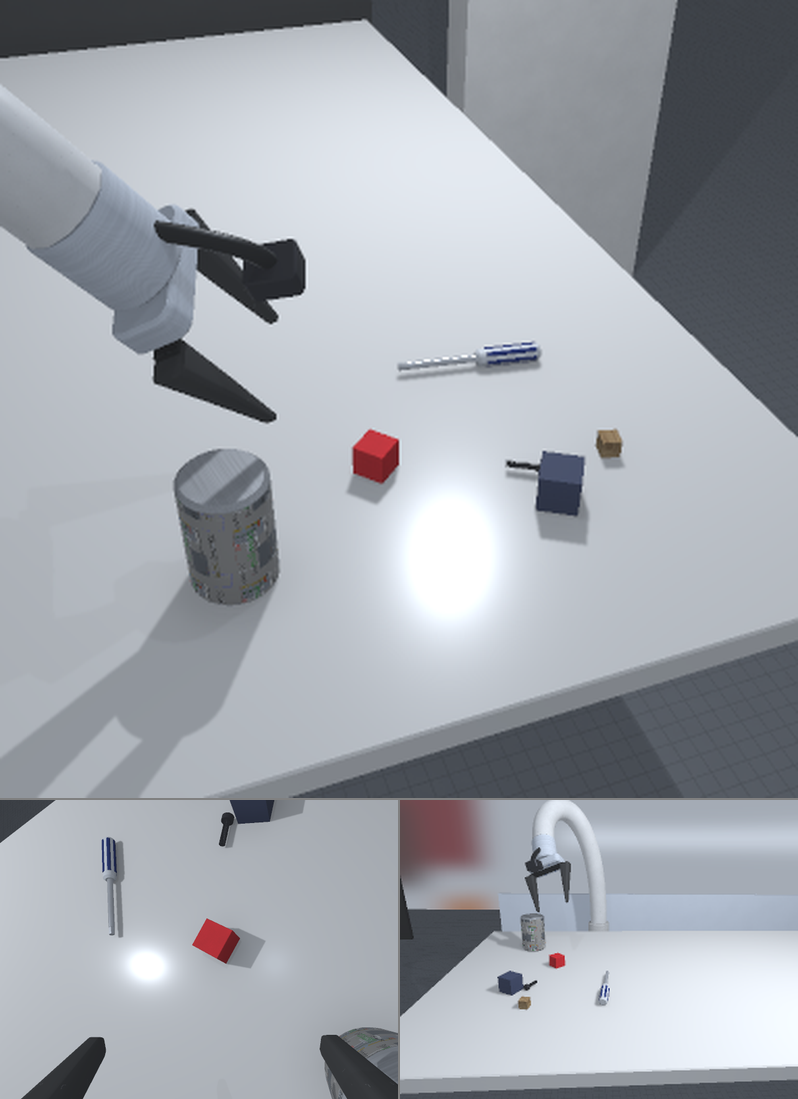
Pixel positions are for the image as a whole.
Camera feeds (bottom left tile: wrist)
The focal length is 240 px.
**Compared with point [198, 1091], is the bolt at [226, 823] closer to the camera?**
No

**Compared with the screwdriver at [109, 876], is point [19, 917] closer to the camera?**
No

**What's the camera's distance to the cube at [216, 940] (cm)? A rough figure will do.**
~24 cm

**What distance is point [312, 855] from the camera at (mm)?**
~254 mm

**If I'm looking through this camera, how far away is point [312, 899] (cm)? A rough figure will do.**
~24 cm

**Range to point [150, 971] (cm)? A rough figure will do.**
~30 cm

